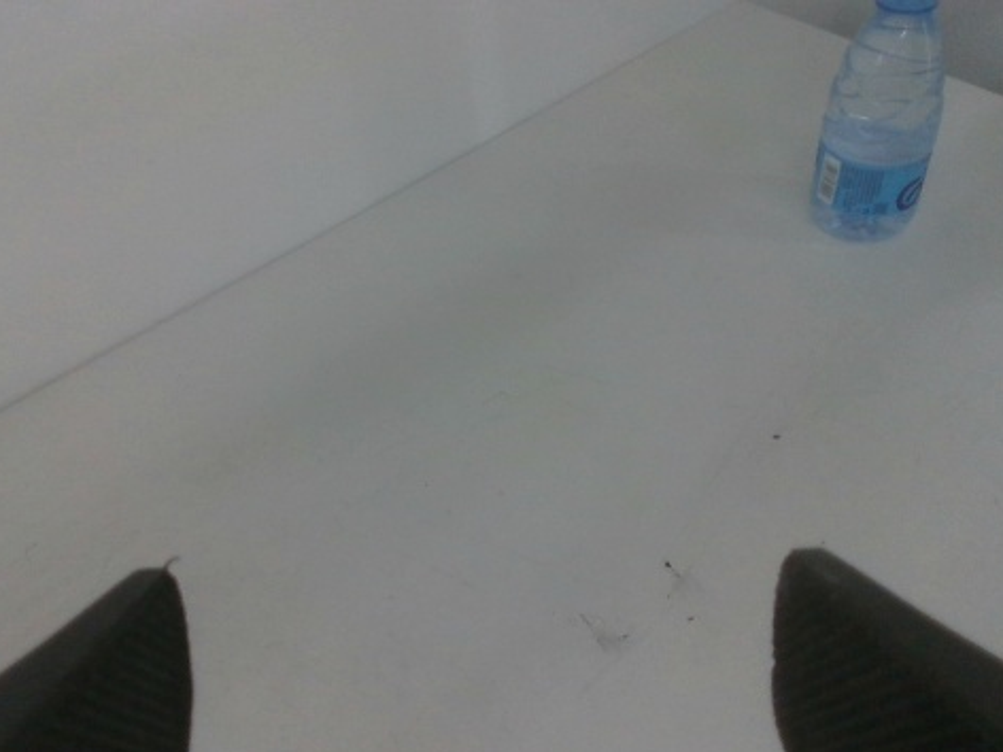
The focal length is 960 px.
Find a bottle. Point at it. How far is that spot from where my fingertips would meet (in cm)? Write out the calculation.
Where the fingertips would meet: at (491, 618), depth ≈ 11.9 cm
Bottle: at (882, 115), depth ≈ 54.6 cm
Forward = object depth - fingertip depth = 54.6 - 11.9 = 42.7 cm
Right of the fingertips ≈ 23.4 cm
Down from the fingertips ≈ -18.2 cm
Straight-line distance = √(forward² + right² + down²) = √(42.7² + 23.4² + (-18.2)²) = 52.0 cm
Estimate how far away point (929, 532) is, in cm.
46.9
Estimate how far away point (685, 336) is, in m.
0.577
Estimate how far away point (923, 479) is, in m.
0.488
